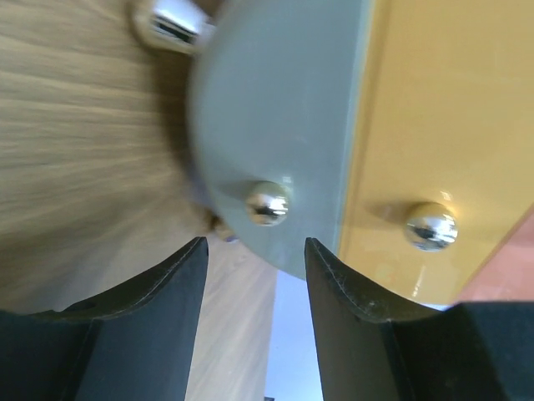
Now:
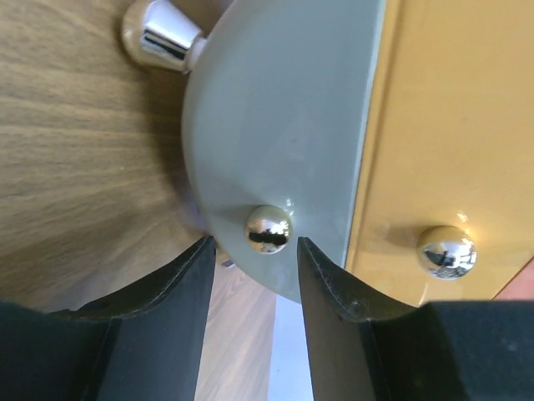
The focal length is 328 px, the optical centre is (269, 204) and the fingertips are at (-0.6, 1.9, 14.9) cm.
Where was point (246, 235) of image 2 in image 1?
[248, 209]
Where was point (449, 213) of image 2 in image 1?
[434, 191]
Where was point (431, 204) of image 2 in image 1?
[418, 182]
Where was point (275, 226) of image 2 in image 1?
[275, 201]
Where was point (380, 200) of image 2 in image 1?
[370, 179]
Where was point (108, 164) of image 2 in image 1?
[119, 141]
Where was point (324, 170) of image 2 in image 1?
[319, 150]
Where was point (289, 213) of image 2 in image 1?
[287, 189]
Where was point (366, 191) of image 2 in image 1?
[358, 170]
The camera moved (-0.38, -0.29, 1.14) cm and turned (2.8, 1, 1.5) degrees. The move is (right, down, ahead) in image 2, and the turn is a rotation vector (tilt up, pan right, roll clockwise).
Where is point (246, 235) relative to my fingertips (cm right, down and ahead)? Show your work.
In image 1: (248, 209)
Lens distortion: small
With the camera's turn undone = (248, 209) rotated by (-2.8, -1, -1.5) degrees = (243, 226)
Disparity in y = 226 − 235 = -9 px, too small to triangulate
Depth by eye ≈ 15.6 cm
Right of the camera = (x − centre x) × depth ÷ focal length = (246 − 269) × 15.6 ÷ 328 = -1.1 cm
Down from the camera = (y − centre y) × depth ÷ focal length = (235 − 204) × 15.6 ÷ 328 = 1.5 cm
From the fingertips = (right, down, depth) − fingertips = (-1.1, 1.5, 15.6) − (-0.6, 1.9, 14.9) = (-0.5, -0.4, 0.7) cm
Between the fingers? maybe
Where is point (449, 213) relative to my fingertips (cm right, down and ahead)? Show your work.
In image 1: (434, 191)
Lens distortion: small
With the camera's turn undone = (434, 191) rotated by (-2.8, -1, -1.5) degrees = (427, 203)
Disparity in x = 427 − 449 = -22 px
Pixels from centre = 427 − 269 = 158 px
Depth = (focal length × move right − pixels from centre × move ahead) ÷ disparity = (328 × (-0.38) − 158 × 1.14) ÷ (-22) = (-124.64 − 180.12) ÷ (-22) = -304.76 ÷ (-22) = 13.9 cm
Right of the camera = (x − centre x) × depth ÷ focal length = (449 − 269) × 13.9 ÷ 328 = 7.6 cm
Down from the camera = (y − centre y) × depth ÷ focal length = (213 − 204) × 13.9 ÷ 328 = 0.4 cm
From the fingertips = (right, down, depth) − fingertips = (7.6, 0.4, 13.9) − (-0.6, 1.9, 14.9) = (8.2, -1.5, -1.0) cm
Between the fingers? no
